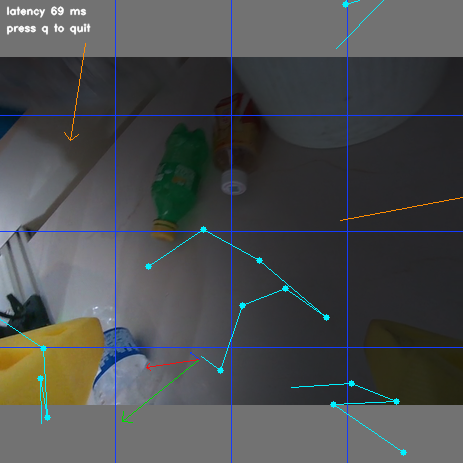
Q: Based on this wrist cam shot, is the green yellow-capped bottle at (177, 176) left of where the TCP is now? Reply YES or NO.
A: YES
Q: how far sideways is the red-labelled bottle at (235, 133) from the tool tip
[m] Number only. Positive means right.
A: 0.002
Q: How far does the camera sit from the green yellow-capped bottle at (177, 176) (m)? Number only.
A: 0.358
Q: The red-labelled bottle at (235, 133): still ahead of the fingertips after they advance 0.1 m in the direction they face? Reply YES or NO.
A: YES
